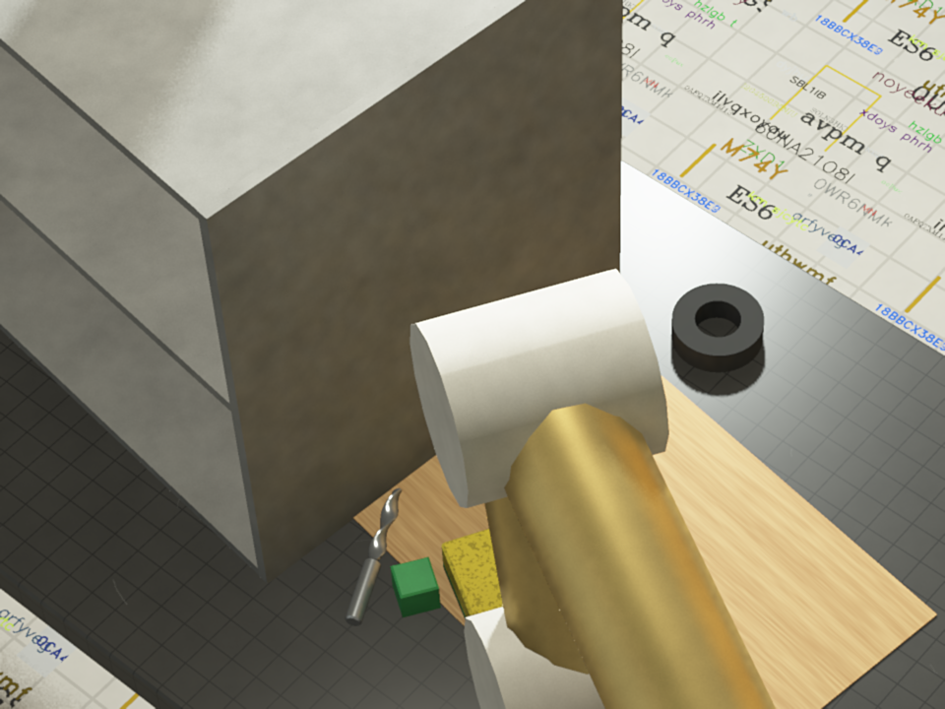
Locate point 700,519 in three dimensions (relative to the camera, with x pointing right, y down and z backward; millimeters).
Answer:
(150, 108, -1909)

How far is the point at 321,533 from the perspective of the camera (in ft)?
6.239

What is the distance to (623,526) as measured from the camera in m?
1.448

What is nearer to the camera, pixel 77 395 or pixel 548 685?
pixel 548 685

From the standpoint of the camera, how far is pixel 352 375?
1810 mm

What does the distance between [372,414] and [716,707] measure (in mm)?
503

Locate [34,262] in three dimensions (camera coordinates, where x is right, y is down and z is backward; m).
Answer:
(-0.310, -0.065, -2.054)

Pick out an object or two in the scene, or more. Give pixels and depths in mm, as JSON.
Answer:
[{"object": "block", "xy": [415, 587], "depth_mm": 1854}]

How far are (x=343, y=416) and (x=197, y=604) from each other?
16.5 centimetres

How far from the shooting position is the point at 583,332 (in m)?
1.482

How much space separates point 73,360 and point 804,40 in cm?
124.0

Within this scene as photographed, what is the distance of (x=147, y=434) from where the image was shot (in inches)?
77.10

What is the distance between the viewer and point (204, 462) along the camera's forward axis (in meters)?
1.943

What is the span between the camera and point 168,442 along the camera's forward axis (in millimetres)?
1954

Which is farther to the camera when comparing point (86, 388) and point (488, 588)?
point (86, 388)

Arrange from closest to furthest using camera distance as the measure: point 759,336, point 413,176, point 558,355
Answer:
point 558,355
point 413,176
point 759,336

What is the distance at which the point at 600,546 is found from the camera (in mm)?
1446

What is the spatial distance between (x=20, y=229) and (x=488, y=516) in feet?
2.116
